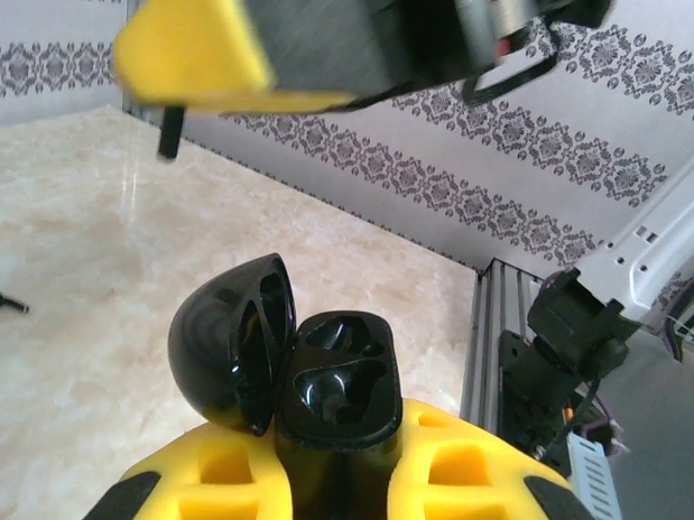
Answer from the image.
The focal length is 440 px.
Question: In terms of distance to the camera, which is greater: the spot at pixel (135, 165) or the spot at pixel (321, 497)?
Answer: The spot at pixel (135, 165).

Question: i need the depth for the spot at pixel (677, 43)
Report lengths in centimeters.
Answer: About 57.4 cm.

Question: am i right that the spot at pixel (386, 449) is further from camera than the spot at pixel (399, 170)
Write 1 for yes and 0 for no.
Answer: 0

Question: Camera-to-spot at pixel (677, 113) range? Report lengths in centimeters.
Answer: About 60.5 cm.

